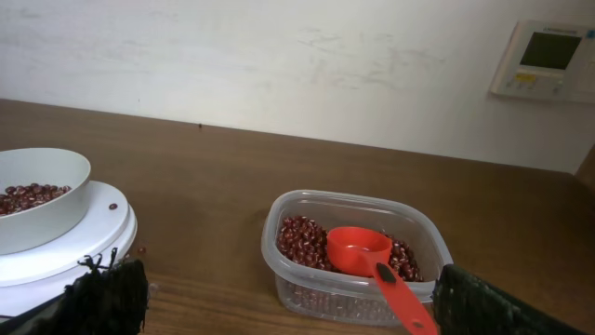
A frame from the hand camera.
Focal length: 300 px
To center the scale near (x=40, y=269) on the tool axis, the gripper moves 21cm to the left and 11cm down.
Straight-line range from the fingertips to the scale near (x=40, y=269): 26cm.
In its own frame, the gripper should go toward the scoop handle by 7cm to the right and 8cm down.
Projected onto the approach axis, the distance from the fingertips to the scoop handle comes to 6cm.
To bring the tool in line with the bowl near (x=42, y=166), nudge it left.
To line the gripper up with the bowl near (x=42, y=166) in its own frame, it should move 26cm to the left and 6cm down.
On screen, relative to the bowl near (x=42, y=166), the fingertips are lower.
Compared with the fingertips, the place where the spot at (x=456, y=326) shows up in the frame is lower.
